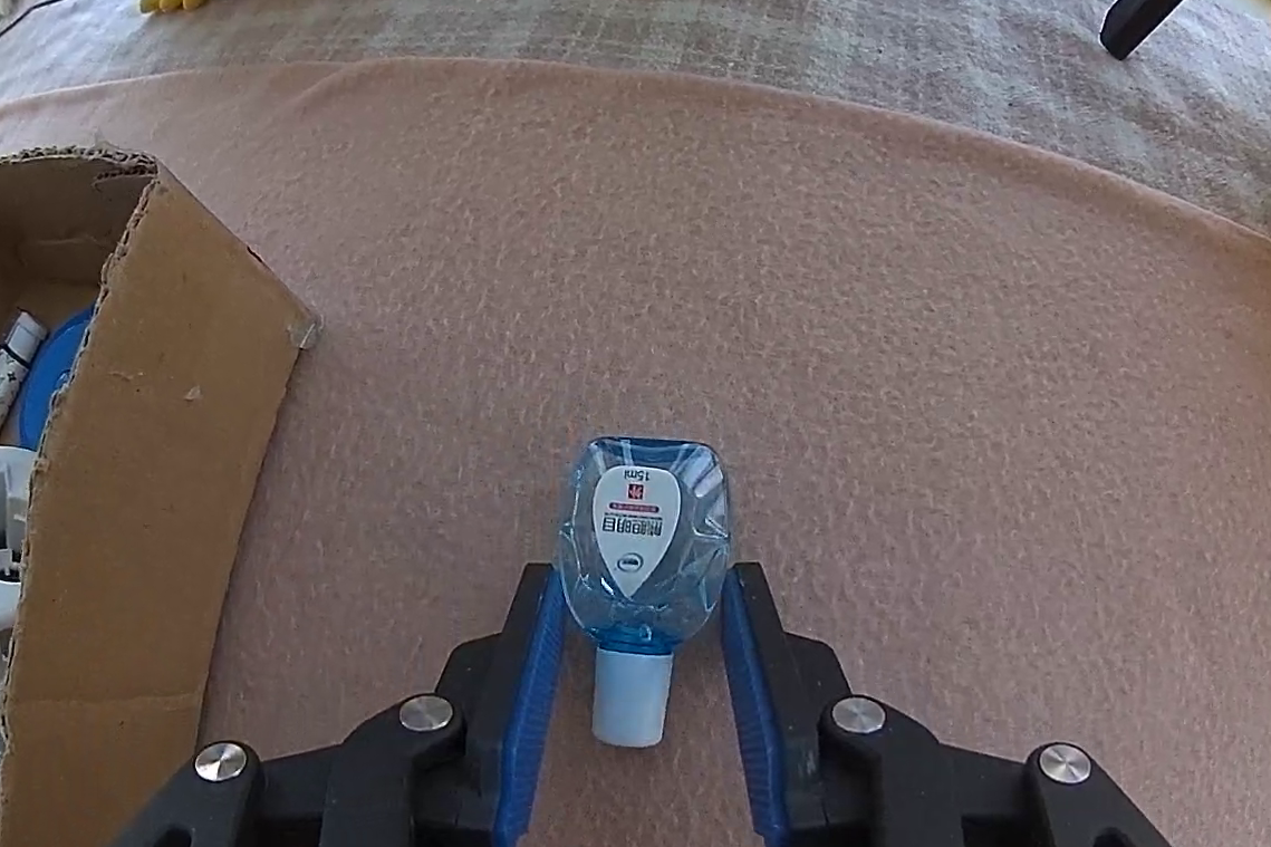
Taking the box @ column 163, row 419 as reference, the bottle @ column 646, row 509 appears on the right side in the photo.
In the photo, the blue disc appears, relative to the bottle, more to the left.
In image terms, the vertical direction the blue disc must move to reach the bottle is down.
